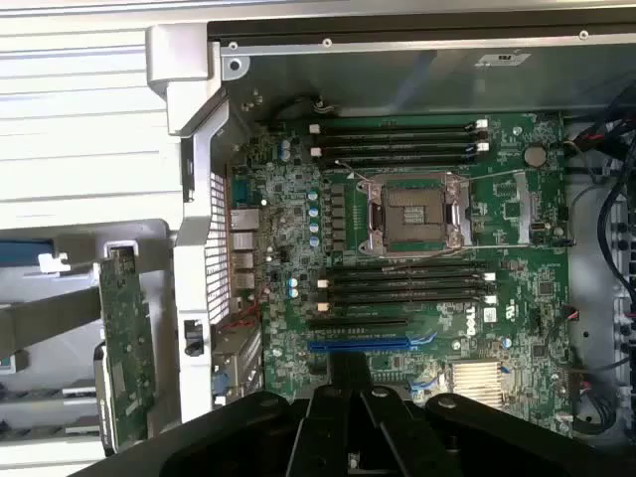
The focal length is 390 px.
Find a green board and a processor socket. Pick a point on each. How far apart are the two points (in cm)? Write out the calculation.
Green board: pixel (531, 272), depth: about 35.6 cm
Processor socket: pixel (418, 219), depth: about 35.5 cm
Offset across the image: about 11.5 cm
Depth offset = 35.6 - 35.5 = 0.1 cm
Distance = sqrt(offset across the image^2 + depth offset^2) = sqrt(11.5^2 + 0.1^2) = 11.5 cm
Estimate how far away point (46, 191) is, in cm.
38.1
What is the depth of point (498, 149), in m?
0.354
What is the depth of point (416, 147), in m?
0.354
